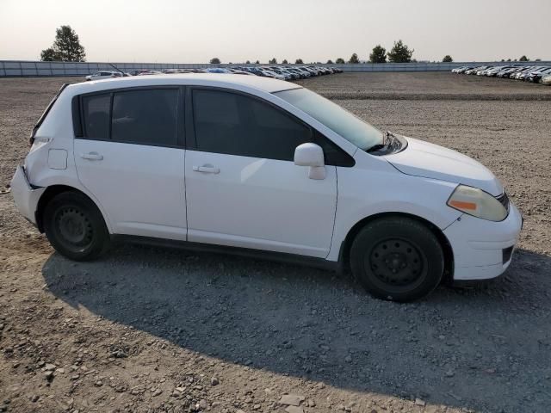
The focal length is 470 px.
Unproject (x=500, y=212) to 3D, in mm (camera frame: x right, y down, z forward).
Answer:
(1774, 44, 3682)

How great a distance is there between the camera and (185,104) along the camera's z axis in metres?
4.16

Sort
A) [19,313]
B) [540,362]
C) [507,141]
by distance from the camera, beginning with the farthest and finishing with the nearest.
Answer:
1. [507,141]
2. [19,313]
3. [540,362]

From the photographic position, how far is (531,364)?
3.10 meters

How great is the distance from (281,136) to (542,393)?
2.57 metres

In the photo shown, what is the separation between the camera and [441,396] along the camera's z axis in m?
2.84

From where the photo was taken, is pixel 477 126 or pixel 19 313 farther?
pixel 477 126

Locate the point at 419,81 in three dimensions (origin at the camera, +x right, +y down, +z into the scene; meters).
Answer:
(15.51, -13.47, 50.25)

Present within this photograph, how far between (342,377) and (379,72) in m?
75.4

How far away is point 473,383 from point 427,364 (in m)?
0.30

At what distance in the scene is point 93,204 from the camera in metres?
4.49

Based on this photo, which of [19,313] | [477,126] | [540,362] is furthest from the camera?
[477,126]

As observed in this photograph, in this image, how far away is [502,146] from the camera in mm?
10312

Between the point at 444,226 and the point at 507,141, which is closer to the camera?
the point at 444,226

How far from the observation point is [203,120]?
4117 millimetres

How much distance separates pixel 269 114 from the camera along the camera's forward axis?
13.1 feet

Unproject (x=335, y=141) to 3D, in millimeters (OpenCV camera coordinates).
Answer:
(486, -528, 3797)

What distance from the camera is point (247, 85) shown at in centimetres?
409

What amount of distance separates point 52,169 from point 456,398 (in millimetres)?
3933

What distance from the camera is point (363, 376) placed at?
303cm

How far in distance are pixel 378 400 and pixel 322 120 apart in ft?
7.54

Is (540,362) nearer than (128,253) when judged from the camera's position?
Yes

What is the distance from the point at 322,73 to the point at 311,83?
22172 mm
